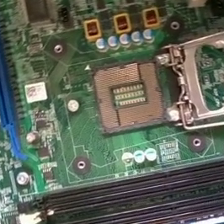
I'm wondering whether the open CPU socket at pixel (128, 97) is less wide than 80 millimetres. Write 1 for yes and 0 for no.
1
